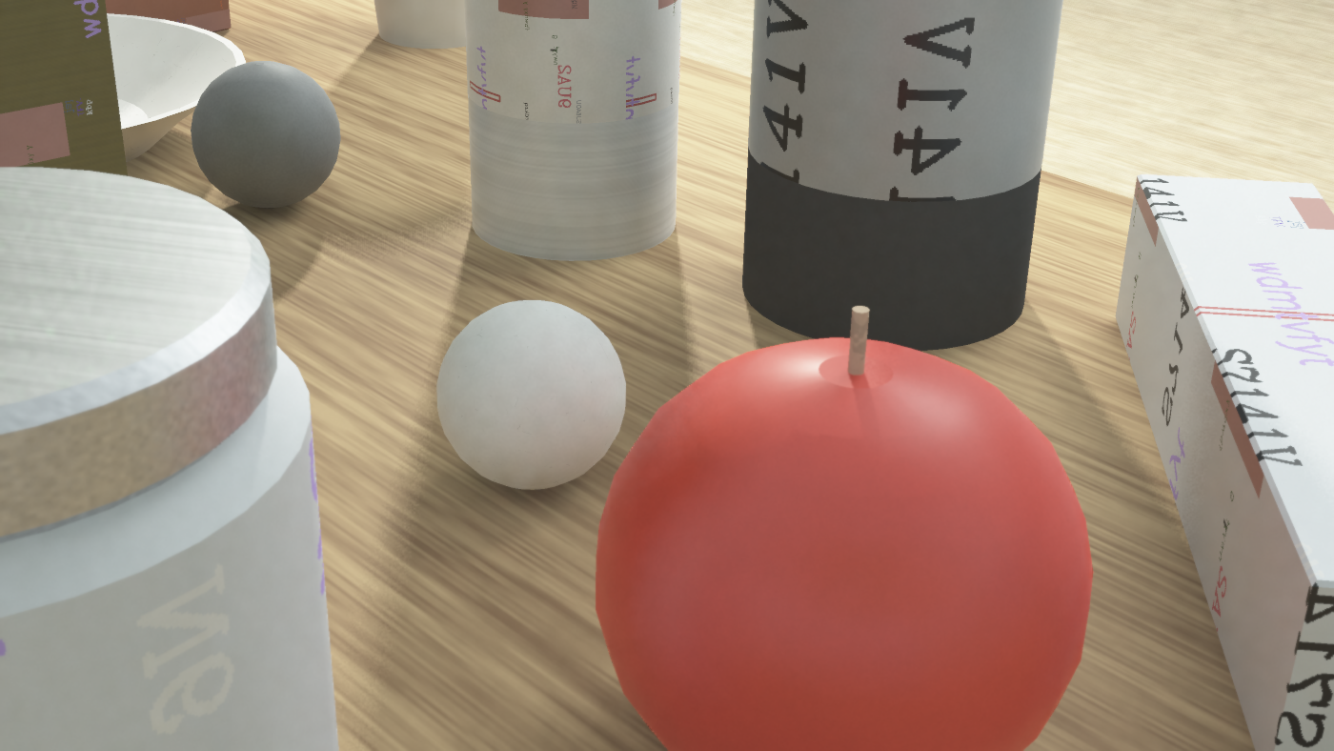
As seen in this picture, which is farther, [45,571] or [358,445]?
[358,445]

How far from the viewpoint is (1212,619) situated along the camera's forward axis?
1.057 feet

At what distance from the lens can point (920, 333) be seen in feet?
1.387

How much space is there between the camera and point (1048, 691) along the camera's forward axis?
0.247 m

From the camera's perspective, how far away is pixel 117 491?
0.172 meters

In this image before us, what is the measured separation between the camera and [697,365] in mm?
415

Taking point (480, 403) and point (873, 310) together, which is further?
point (873, 310)

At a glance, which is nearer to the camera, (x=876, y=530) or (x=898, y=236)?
(x=876, y=530)

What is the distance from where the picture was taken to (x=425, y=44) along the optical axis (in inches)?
25.91

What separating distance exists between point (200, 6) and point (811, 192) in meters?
0.346

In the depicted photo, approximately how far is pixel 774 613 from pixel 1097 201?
12.84 inches

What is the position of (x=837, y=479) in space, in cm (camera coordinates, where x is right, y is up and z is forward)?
(2.4, -1.5, 23.5)

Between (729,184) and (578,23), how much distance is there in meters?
0.103

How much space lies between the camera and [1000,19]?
391mm

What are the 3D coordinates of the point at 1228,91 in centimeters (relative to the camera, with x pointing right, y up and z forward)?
(97.9, 49.4, 294.5)

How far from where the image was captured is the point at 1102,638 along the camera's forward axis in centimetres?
31.6

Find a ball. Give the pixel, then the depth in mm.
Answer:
(531, 395), 336 mm

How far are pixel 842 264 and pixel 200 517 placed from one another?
25.8 cm
